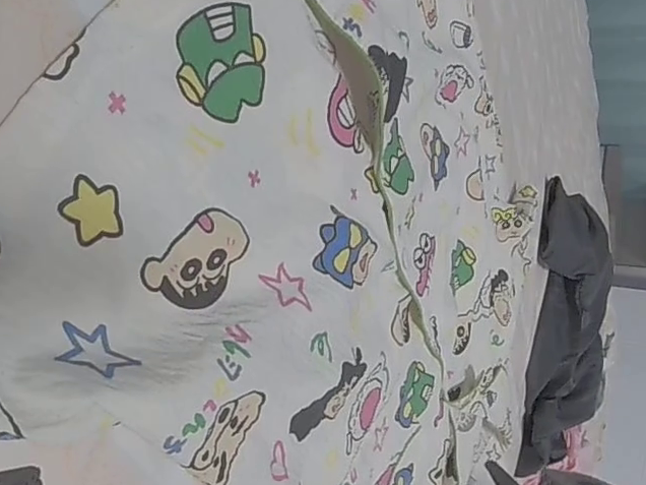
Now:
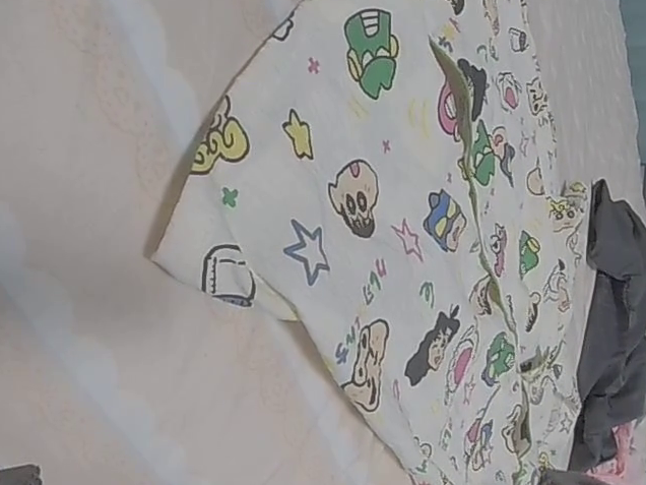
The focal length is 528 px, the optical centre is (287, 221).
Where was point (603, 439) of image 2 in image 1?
[553, 441]
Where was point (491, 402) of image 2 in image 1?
[409, 444]
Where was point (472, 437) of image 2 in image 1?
out of view
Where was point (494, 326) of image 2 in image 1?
[410, 357]
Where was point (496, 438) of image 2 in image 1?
[420, 481]
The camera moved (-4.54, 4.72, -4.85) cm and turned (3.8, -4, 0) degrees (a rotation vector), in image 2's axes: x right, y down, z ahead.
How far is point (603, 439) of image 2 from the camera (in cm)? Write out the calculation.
Same point in image 1: (553, 441)
Lens distortion: too large to triangulate
Depth by eye ≈ 78.6 cm
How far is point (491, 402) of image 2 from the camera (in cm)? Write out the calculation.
Same point in image 1: (409, 444)
Lens distortion: too large to triangulate
Depth by eye ≈ 44.6 cm
